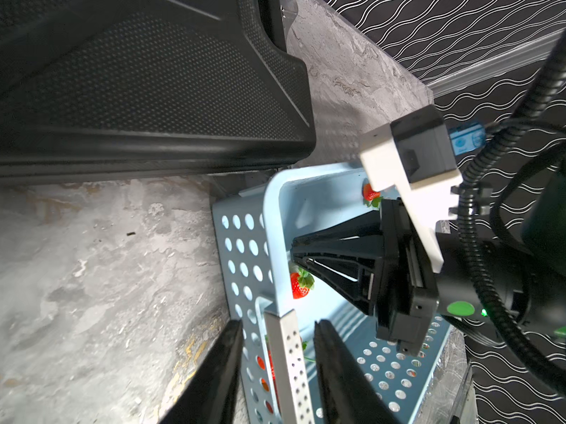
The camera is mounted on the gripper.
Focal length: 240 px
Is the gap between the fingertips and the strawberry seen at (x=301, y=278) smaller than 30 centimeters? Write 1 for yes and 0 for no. 1
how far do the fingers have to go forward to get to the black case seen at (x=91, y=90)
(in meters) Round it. 0.03 meters.
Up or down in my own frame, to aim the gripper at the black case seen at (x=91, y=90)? Up.
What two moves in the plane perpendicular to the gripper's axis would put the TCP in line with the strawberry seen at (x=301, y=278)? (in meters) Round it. Right 0.02 meters, down 0.08 meters.
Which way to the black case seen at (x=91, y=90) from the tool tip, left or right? Left.
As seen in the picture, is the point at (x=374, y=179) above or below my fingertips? Above.
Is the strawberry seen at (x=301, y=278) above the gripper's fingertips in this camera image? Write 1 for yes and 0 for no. 1.
